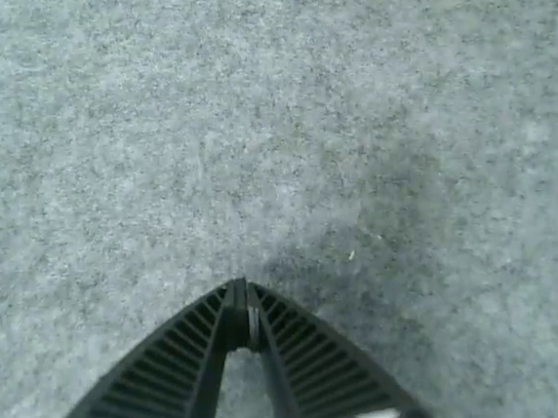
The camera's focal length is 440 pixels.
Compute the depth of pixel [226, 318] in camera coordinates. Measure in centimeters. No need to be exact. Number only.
11
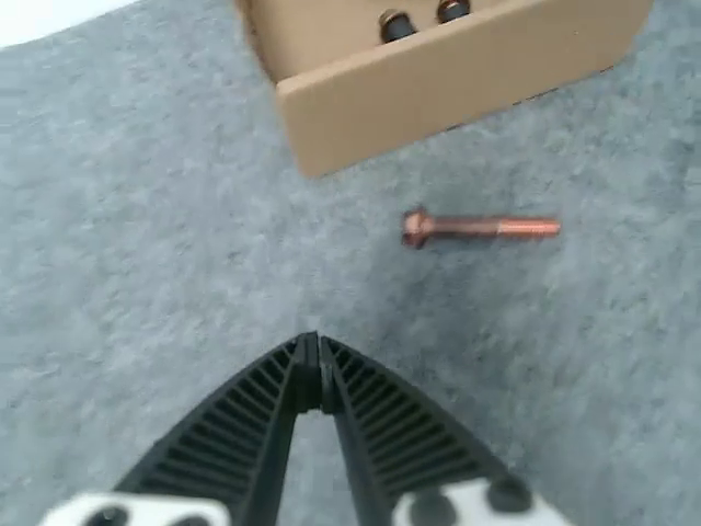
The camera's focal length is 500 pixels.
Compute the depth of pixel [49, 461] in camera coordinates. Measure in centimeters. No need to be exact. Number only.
19
